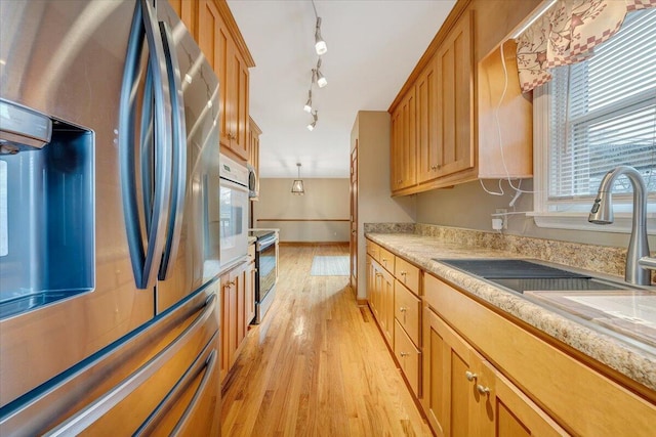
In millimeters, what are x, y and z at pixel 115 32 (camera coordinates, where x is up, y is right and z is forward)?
(383, -437, 560)

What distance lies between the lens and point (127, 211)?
1.91ft

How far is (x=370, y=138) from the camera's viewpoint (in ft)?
11.1

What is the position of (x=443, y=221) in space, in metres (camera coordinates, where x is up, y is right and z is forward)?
(-0.03, 1.13, 2.66)

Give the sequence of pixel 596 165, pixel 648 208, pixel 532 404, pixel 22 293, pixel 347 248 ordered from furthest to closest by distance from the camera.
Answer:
pixel 347 248, pixel 596 165, pixel 648 208, pixel 532 404, pixel 22 293

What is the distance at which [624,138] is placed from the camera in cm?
109

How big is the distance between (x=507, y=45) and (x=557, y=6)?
0.26m

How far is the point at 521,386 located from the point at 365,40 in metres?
2.16

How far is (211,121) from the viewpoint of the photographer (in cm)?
110

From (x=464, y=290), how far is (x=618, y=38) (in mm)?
1203

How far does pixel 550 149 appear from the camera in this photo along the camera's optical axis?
54.5 inches

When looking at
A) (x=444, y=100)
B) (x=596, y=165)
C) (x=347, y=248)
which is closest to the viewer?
(x=596, y=165)

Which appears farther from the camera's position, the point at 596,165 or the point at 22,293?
the point at 596,165

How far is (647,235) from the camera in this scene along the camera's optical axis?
935mm

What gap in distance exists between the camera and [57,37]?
444 mm

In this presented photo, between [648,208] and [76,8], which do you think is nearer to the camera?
[76,8]

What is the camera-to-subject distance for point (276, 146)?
5262 millimetres

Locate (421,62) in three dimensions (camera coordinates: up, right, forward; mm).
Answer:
(1253, 755, 2193)

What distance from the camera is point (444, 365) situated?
1.20m

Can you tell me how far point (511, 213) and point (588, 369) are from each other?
4.02 ft

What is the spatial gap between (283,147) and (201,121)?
14.8ft

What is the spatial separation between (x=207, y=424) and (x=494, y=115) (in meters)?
1.92

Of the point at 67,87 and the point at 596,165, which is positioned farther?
the point at 596,165
